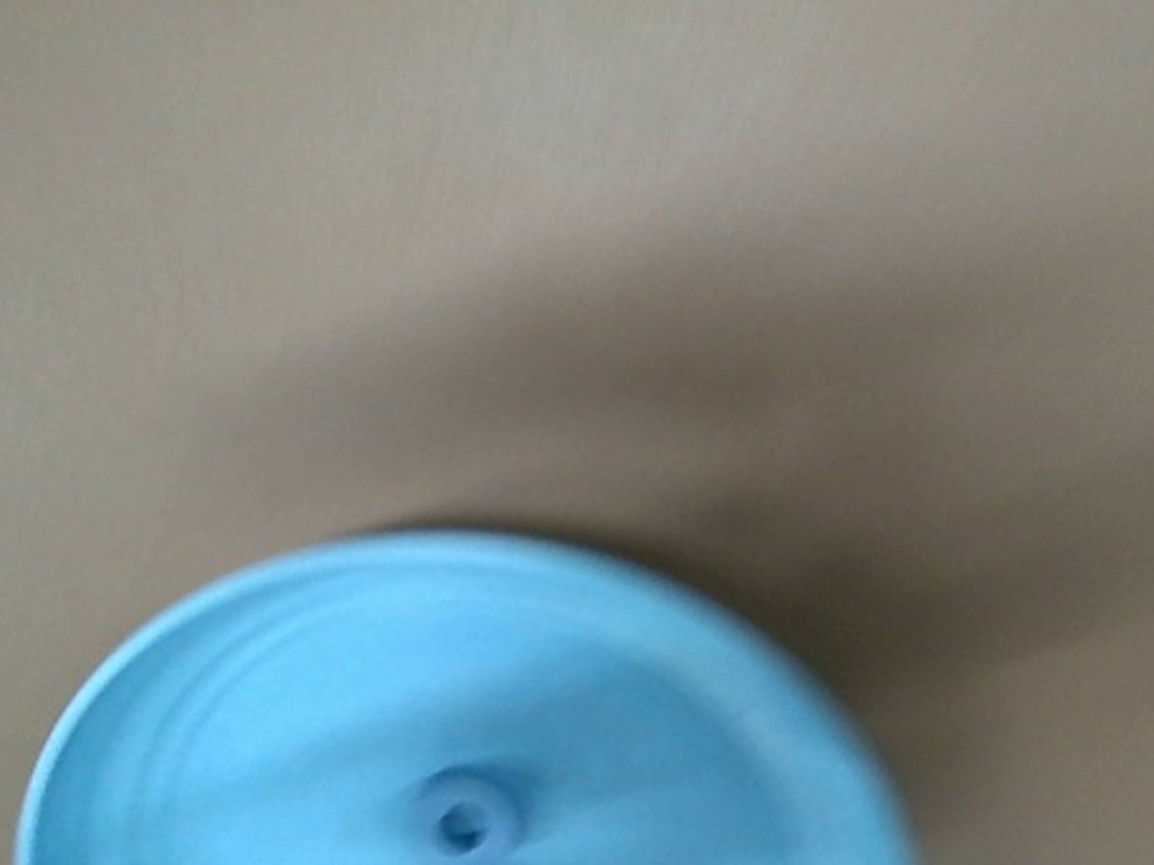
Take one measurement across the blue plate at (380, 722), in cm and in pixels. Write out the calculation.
Real size ≈ 18.8 cm
Edge pixels: (18, 854), (909, 854)
Size in the image = 909 - 18 = 891 px
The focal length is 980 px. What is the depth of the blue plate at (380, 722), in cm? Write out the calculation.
Depth = focal length * real size / size in the image = 980 * 18.8 / 891 = 20.7 cm
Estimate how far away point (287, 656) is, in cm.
21.3
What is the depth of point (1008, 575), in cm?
21.3
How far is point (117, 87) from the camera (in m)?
0.181
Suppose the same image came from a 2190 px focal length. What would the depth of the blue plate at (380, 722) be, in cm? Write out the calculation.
Depth = focal length * real size / size in the image = 2190 * 18.8 / 891 = 46.2 cm
